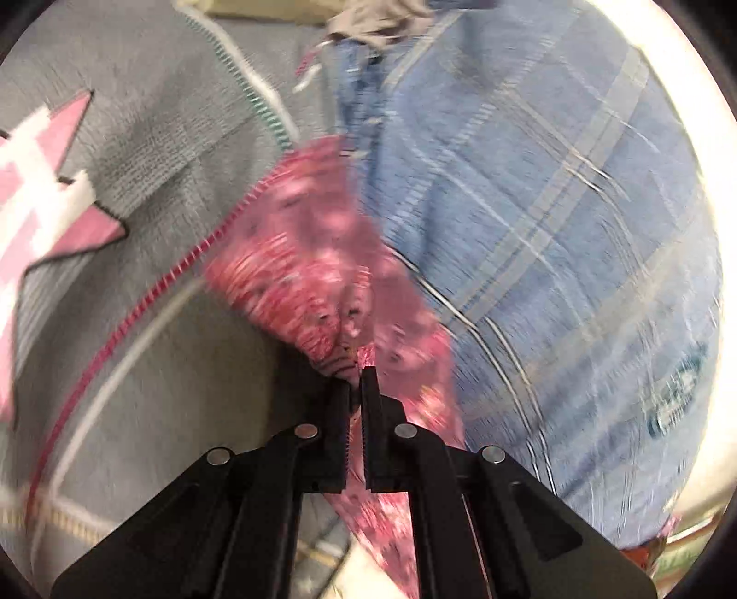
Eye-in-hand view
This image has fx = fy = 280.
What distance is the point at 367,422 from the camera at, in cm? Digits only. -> 8.2
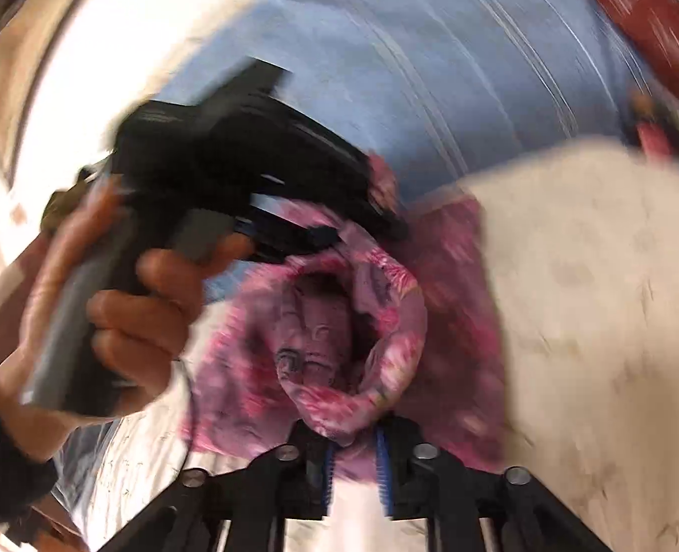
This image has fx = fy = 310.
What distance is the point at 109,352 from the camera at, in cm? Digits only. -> 8.9
